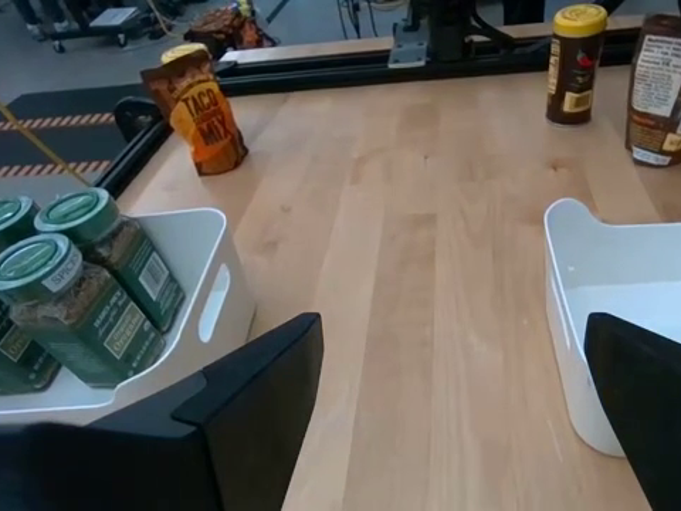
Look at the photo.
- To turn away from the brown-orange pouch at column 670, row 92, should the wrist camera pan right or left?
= left
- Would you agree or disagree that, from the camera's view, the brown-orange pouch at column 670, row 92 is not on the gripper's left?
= agree
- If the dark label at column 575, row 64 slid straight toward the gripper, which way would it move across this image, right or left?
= left
